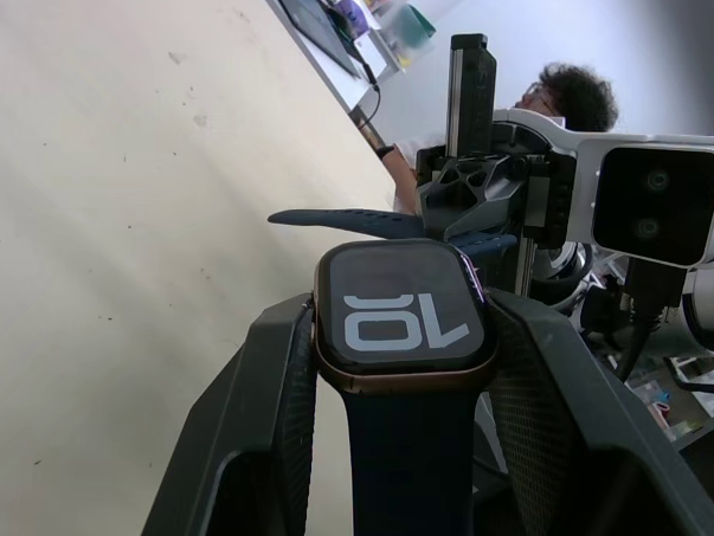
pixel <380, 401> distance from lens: 8.5cm
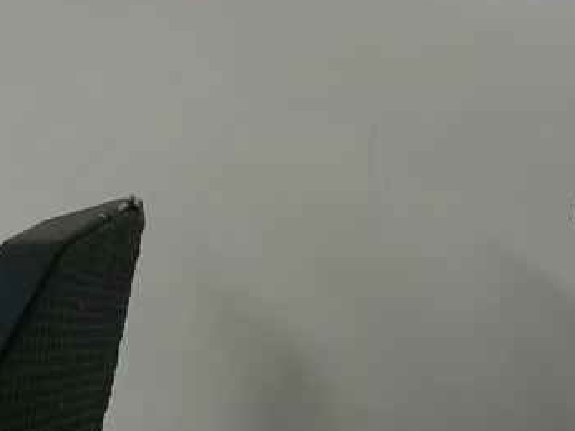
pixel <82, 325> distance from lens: 8.0cm
